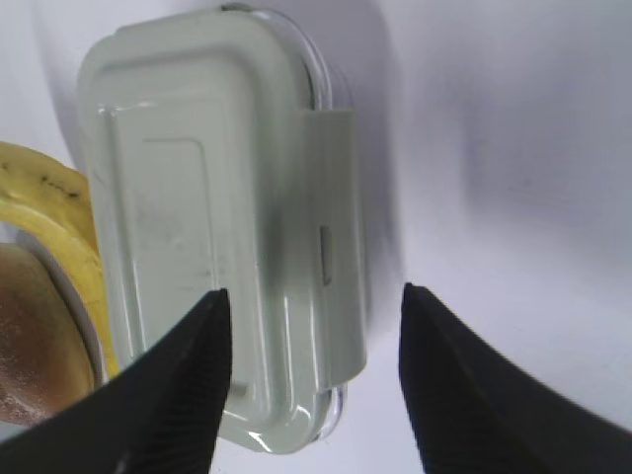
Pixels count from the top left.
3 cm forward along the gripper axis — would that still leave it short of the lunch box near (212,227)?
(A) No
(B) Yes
B
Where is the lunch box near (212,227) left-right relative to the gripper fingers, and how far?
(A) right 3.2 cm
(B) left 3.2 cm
B
